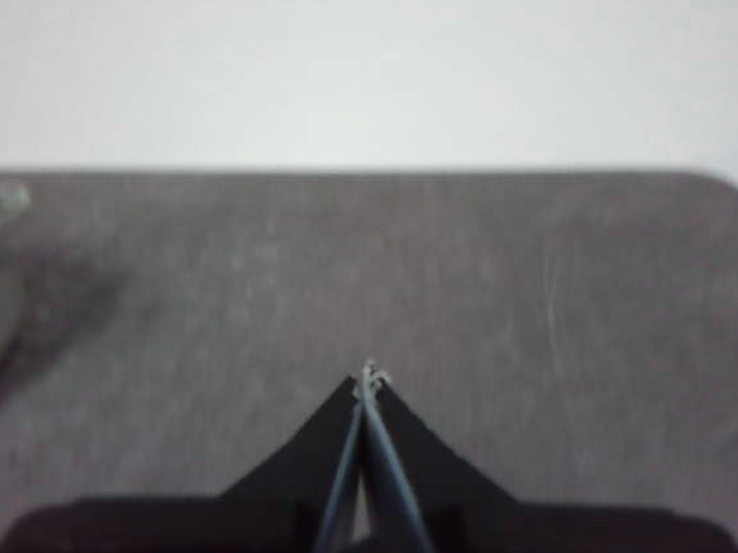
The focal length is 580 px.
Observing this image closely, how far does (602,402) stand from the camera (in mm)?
364

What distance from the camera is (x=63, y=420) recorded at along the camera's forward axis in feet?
1.15

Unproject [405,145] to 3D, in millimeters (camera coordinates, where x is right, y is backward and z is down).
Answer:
(47, -759, -171)

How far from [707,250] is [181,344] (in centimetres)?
47.8

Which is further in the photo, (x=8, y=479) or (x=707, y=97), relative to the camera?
(x=707, y=97)

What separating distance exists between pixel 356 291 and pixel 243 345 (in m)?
0.11

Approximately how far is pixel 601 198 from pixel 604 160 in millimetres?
111

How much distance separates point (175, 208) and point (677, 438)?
0.53 metres

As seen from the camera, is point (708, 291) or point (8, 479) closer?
point (8, 479)

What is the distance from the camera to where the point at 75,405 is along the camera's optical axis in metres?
0.36

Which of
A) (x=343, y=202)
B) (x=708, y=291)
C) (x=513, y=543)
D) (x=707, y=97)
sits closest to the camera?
(x=513, y=543)

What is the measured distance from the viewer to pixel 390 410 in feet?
0.36

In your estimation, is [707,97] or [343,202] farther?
[707,97]

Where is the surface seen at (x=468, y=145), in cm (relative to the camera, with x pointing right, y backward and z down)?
(12.9, -75.7, -17.1)

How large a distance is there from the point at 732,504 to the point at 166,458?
11.73 inches

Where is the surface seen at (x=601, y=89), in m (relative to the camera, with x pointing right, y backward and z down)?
(0.284, -0.716, -0.229)

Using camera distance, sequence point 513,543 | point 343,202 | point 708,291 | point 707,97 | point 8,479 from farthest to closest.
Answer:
point 707,97
point 343,202
point 708,291
point 8,479
point 513,543

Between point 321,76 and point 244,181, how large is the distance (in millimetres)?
160

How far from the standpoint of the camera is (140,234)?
0.59 m

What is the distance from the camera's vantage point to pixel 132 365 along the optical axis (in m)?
0.40

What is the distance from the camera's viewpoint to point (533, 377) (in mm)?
386

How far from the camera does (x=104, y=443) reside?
1.096 feet

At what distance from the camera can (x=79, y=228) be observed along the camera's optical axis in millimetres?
602
